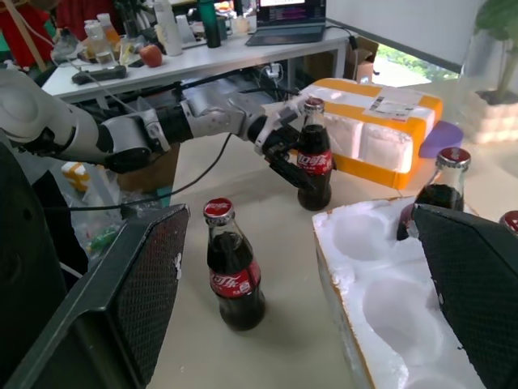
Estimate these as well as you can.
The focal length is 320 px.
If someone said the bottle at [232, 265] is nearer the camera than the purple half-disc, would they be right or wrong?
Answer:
right
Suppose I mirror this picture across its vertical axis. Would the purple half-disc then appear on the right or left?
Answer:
left
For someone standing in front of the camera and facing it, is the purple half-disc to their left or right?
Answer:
left
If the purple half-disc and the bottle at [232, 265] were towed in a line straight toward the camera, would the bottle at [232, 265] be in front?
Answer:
yes
